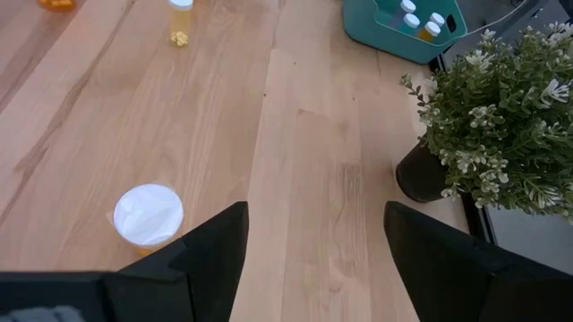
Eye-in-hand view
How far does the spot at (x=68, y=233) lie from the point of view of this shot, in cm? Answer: About 23.5 centimeters
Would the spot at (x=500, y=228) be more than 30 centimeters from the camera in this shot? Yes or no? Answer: Yes
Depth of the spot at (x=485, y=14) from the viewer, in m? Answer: About 2.884 meters
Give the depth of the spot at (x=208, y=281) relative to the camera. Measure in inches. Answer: About 2.7 inches
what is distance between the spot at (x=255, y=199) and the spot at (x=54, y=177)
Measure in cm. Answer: About 18.0 centimeters
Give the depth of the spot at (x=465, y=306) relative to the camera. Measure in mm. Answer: About 65 millimeters
